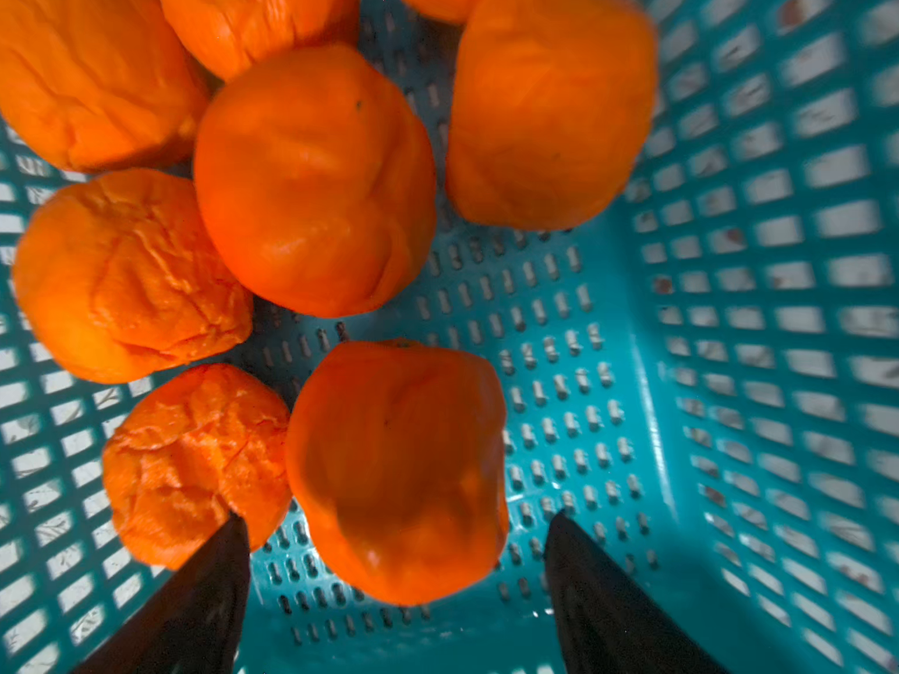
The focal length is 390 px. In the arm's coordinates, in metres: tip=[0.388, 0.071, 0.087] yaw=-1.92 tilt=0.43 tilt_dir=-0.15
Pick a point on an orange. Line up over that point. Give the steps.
Orange: at (394, 460)
Spot straight below the gripper: (406, 541)
Error right in the image ≈ -0.002 m
Error up in the image ≈ 0.021 m
Image right, in the arm's axes = (cos(yaw), sin(yaw)) = (cos(-1.92), sin(-1.92)) = (-0.342, -0.940)
Image up, in the arm's axes = (-sin(yaw), cos(yaw)) = (0.940, -0.342)
Move = error right × image right + error up × image up = -0.002 × (-0.342, -0.940) + 0.021 × (0.940, -0.342) = (0.020, -0.005) m
Goal = tip + move = (0.388, 0.071) + (0.020, -0.005) = (0.408, 0.066) m
Distance to move = √(0.020² + (-0.005)²) = 0.021 m
Lined up before the move (within 0.02 m)? 0.021 ≥ 0.02, so no
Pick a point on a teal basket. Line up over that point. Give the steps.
Teal basket: at (768, 338)
Spot straight below the gripper: (406, 541)
Error right in the image ≈ 0.098 m
Error up in the image ≈ 0.046 m
Image right, in the arm's axes = (cos(yaw), sin(yaw)) = (cos(-1.92), sin(-1.92)) = (-0.342, -0.940)
Image up, in the arm's axes = (-sin(yaw), cos(yaw)) = (0.940, -0.342)
Move = error right × image right + error up × image up = 0.098 × (-0.342, -0.940) + 0.046 × (0.940, -0.342) = (0.010, -0.108) m
Goal = tip + move = (0.388, 0.071) + (0.010, -0.108) = (0.398, -0.037) m
Distance to move = √(0.010² + (-0.108)²) = 0.108 m
Lined up before the move (within 0.02 m)? 0.108 ≥ 0.02, so no
